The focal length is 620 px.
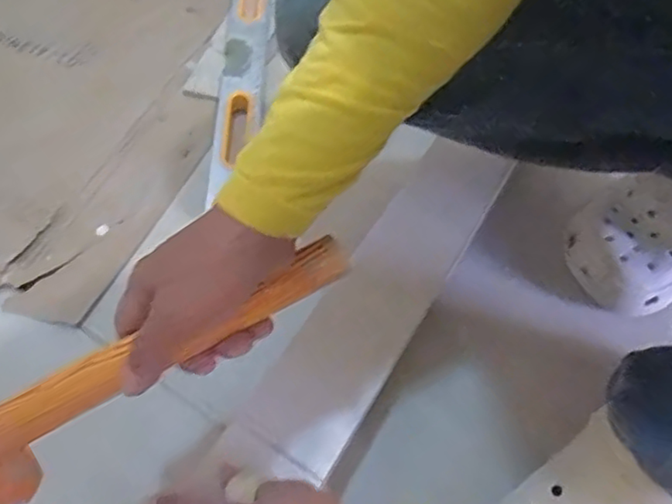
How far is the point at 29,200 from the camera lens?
0.665m

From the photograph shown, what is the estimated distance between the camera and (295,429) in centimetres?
48.9

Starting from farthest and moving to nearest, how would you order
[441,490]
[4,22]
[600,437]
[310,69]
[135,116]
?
[4,22]
[135,116]
[441,490]
[600,437]
[310,69]

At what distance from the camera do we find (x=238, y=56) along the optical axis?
77.0 cm

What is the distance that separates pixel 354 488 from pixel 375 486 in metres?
0.018

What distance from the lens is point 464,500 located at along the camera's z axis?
1.784ft

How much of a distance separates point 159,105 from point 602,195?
0.517m

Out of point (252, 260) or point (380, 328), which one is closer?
point (252, 260)

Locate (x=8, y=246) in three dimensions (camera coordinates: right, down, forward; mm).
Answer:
(-348, -6, 635)

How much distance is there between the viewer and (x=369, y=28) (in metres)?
0.330

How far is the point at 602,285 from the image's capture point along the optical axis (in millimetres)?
586

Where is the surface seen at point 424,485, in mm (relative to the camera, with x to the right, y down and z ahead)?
(72, 193, 546)

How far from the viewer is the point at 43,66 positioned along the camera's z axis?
2.586ft

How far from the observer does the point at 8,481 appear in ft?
1.234

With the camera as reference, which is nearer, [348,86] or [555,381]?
[348,86]

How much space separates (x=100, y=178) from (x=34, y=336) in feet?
0.621

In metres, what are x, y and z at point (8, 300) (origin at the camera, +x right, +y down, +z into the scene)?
(-0.334, 0.049, 0.614)

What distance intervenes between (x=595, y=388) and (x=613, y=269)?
10.6 cm

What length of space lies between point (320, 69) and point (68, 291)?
1.384ft

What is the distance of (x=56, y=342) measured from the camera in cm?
61.7

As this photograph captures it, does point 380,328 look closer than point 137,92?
Yes

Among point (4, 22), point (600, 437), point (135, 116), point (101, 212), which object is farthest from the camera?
point (4, 22)

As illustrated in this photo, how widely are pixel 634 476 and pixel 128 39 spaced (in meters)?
0.748
